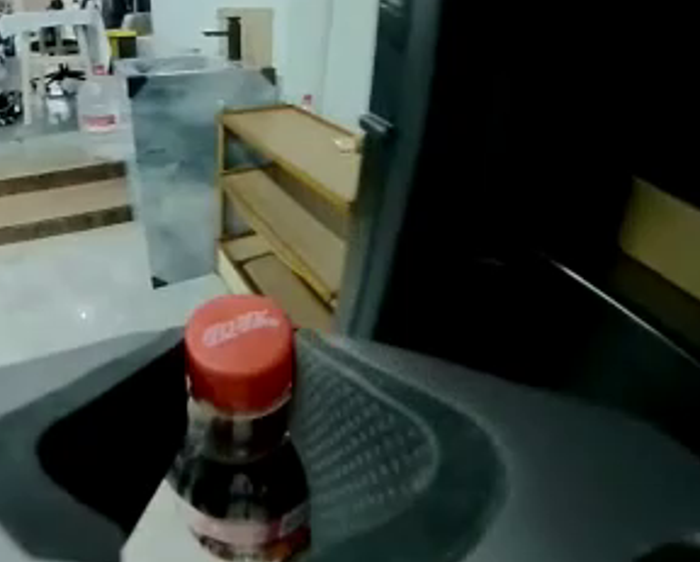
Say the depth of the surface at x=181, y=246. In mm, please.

1298 mm from the camera.

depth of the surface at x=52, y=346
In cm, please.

It's 101.7 cm away.

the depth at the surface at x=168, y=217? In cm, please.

It's 118.9 cm away.

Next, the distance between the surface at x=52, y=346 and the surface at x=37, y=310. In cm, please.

Close to 20.7 cm.

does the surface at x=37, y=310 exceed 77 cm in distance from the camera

yes

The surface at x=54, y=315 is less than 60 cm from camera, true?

no

